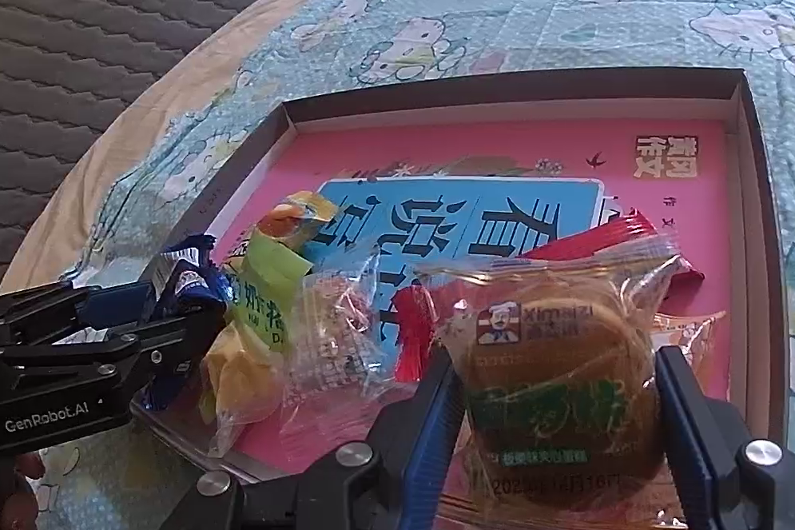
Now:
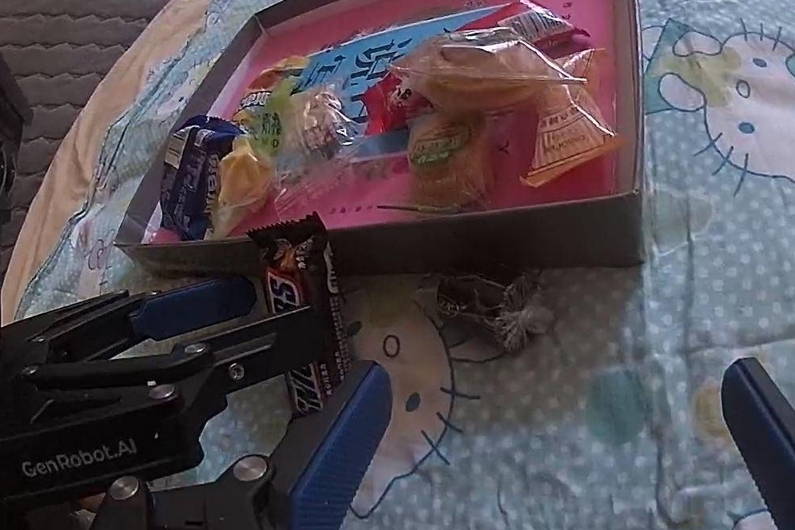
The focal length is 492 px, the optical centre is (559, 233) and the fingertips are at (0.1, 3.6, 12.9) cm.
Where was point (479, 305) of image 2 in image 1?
out of view
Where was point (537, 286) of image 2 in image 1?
out of view
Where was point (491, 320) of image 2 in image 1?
out of view
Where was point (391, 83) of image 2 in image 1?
[439, 306]
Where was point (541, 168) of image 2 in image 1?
[638, 520]
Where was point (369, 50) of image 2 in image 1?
[410, 203]
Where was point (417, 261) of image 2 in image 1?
out of view
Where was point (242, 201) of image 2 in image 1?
[244, 414]
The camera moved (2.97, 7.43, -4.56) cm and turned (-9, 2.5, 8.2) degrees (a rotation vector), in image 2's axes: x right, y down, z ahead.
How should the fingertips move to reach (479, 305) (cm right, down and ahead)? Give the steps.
In image 1: out of view, so can't triangulate
Depth ≈ 15.2 cm
Right of the camera = (x - centre x) * depth / focal length = (479 - 559) * 15.2 / 492 = -2.5 cm
Down from the camera = (y - centre y) * depth / focal length = (305 - 233) * 15.2 / 492 = 2.2 cm
From the fingertips = (right, down, depth) - fingertips = (-2.5, 2.2, 15.2) - (0.1, 3.6, 12.9) = (-2.6, -1.4, 2.3) cm
Would the fingertips close on that exact spot? no
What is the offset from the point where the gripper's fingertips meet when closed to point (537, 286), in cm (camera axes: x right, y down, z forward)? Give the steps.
In image 1: out of view, so can't triangulate
Depth ≈ 16.5 cm
Right of the camera = (x - centre x) * depth / focal length = (537 - 559) * 16.5 / 492 = -0.7 cm
Down from the camera = (y - centre y) * depth / focal length = (286 - 233) * 16.5 / 492 = 1.8 cm
From the fingertips = (right, down, depth) - fingertips = (-0.7, 1.8, 16.5) - (0.1, 3.6, 12.9) = (-0.8, -1.8, 3.6) cm
Would the fingertips close on that exact spot? no
